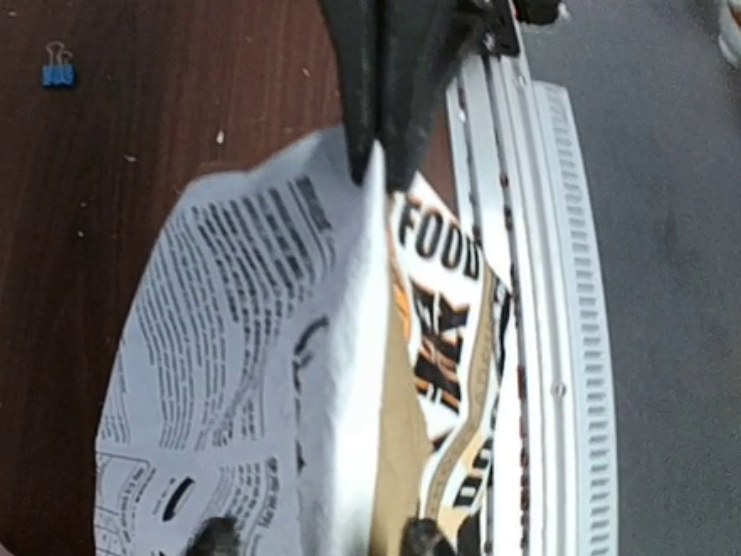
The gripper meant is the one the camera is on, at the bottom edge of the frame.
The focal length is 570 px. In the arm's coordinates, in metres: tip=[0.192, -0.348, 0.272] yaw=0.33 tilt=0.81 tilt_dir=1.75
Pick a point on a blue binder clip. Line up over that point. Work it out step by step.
Blue binder clip: pixel (59, 74)
Going straight down, the gripper lands at: (318, 542)
Offset right in the image ≈ -0.172 m
Offset up in the image ≈ 0.290 m
Image right, in the arm's axes = (cos(yaw), sin(yaw)) = (cos(0.33), sin(0.33)) = (0.946, 0.324)
Image up, in the arm's axes = (-sin(yaw), cos(yaw)) = (-0.324, 0.946)
Move = offset right × image right + offset up × image up = -0.172 × (0.946, 0.324) + 0.290 × (-0.324, 0.946) = (-0.257, 0.219) m
Target = tip + move = (0.192, -0.348) + (-0.257, 0.219) = (-0.065, -0.129) m
Length of the move = √((-0.257)² + 0.219²) = 0.338 m
Lined up before moving (within 0.02 m)? 0.338 ≥ 0.02, so no
